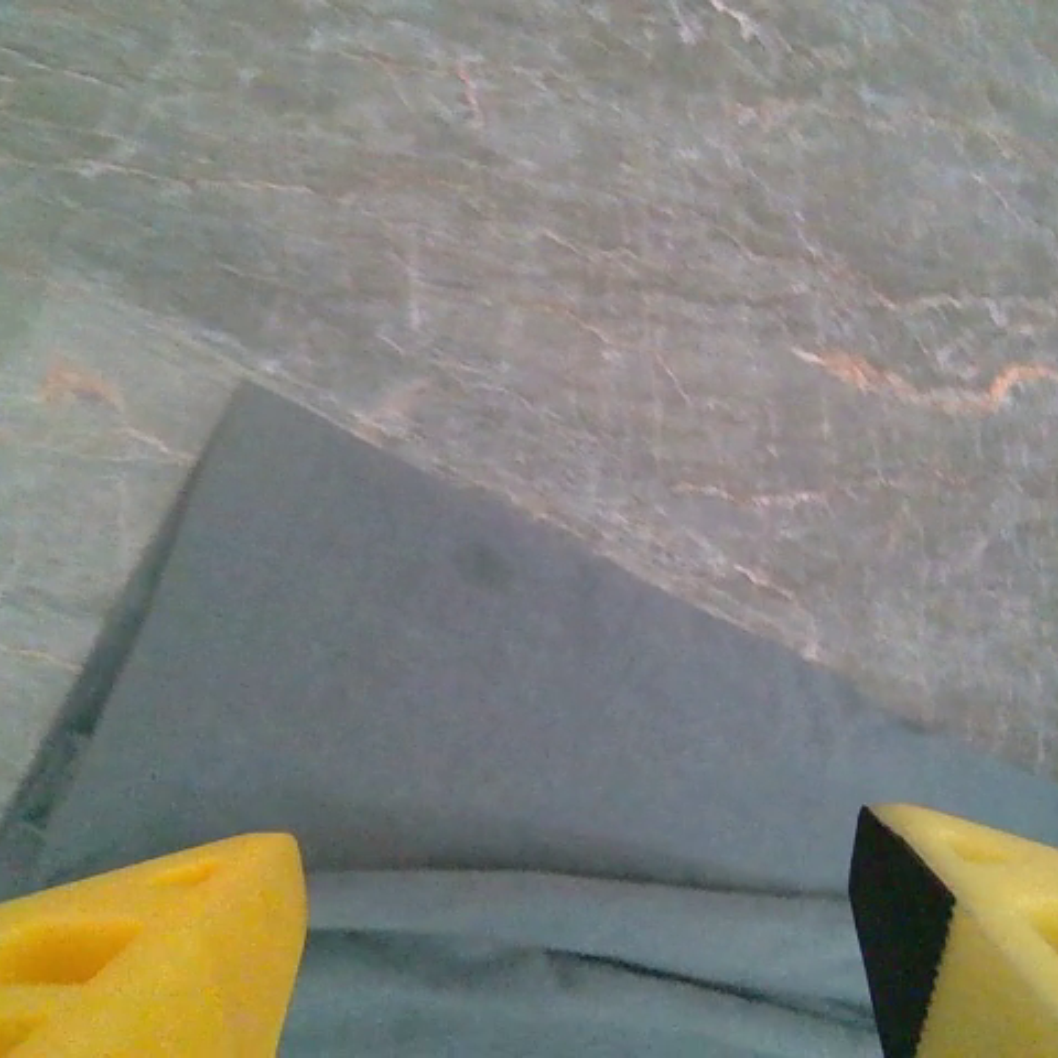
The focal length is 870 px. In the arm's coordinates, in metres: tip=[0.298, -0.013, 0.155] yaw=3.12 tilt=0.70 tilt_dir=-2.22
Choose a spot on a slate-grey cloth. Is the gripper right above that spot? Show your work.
Slate-grey cloth: at (567, 794)
Where the gripper would land: (336, 720)
Offset right in the picture ≈ 0.065 m
Offset up in the picture ≈ -0.026 m
Picture right, in the arm's axes = (cos(yaw), sin(yaw)) = (cos(3.12), sin(3.12)) = (-1.000, 0.022)
Picture up, in the arm's axes = (-sin(yaw), cos(yaw)) = (-0.022, -1.000)
Move = offset right × picture right + offset up × picture up = 0.065 × (-1.000, 0.022) + (-0.026) × (-0.022, -1.000) = (-0.064, 0.027) m
Goal = tip + move = (0.298, -0.013) + (-0.064, 0.027) = (0.234, 0.014) m
Distance to move = √((-0.064)² + 0.027²) = 0.069 m
Lined up (within 0.02 m)? 0.069 ≥ 0.02, so no
